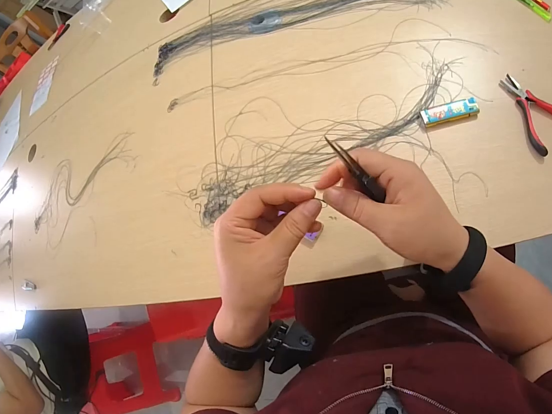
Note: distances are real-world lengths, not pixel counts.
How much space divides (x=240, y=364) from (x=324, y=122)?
0.293m

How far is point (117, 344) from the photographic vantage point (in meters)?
1.022

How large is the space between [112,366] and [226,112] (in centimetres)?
139.7

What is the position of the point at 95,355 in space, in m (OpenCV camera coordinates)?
(-0.789, 0.614, 1.042)

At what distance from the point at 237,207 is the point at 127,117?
1.259ft

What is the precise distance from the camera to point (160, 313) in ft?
2.251

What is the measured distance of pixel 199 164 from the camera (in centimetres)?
40.8

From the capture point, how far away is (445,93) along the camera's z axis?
1.081ft

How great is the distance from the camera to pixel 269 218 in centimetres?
25.7

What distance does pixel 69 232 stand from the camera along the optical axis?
48.2 cm

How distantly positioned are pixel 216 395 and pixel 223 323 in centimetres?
11.3

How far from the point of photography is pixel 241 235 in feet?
0.727

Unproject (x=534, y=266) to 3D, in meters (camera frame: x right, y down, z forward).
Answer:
(0.787, 0.161, 0.673)

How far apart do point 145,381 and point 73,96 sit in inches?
39.51

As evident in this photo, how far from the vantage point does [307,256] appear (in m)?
0.342

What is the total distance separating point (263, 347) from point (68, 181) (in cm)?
50.7

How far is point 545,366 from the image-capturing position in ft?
0.556

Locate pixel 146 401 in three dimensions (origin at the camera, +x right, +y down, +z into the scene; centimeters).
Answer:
(-48.6, 69.7, 88.4)
